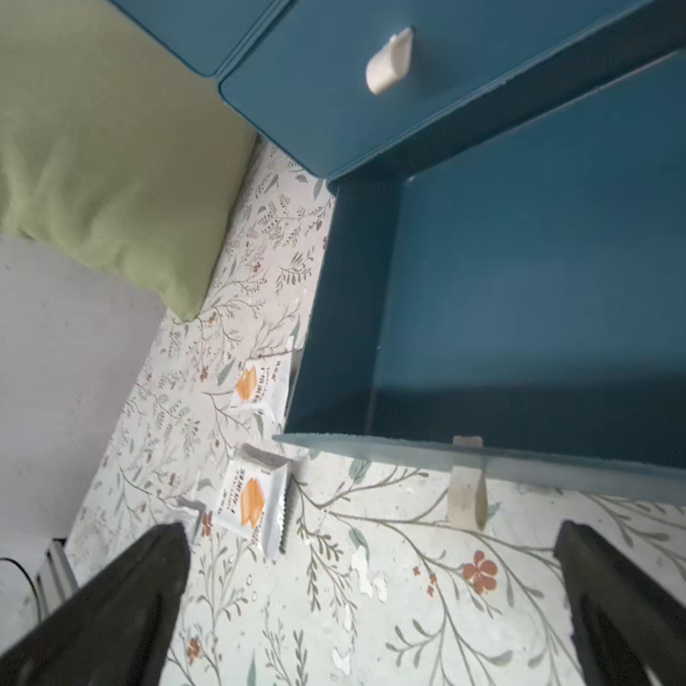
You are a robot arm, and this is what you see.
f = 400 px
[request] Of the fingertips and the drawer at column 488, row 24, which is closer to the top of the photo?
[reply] the drawer at column 488, row 24
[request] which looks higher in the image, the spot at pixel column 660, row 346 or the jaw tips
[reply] the spot at pixel column 660, row 346
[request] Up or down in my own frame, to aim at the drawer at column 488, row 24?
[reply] up
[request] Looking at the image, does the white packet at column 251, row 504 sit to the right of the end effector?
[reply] no
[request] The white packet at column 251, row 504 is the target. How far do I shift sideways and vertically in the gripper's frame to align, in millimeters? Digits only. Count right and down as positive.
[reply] [-85, 142]
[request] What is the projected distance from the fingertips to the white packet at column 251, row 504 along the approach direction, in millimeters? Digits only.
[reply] 133
